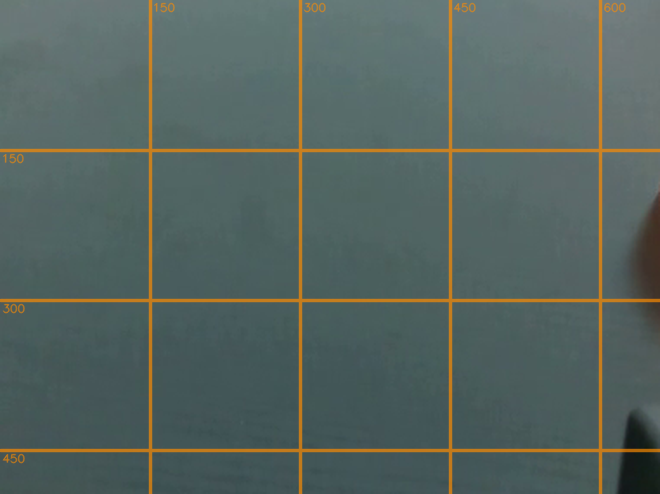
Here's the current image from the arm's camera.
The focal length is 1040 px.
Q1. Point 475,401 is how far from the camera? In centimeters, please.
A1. Approx. 28.3 cm.

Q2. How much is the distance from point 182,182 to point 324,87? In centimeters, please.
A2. Approx. 7.9 cm.

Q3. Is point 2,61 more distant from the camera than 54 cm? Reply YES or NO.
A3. NO.

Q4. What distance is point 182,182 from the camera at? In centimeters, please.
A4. Approx. 33.1 cm.

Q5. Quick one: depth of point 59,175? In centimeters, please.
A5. Approx. 32.3 cm.

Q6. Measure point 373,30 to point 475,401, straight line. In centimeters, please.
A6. Approx. 18.7 cm.

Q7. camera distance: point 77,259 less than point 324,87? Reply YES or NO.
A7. YES.

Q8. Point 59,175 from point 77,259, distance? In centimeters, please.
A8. Approx. 3.8 cm.

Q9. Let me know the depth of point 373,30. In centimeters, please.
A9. Approx. 41.8 cm.

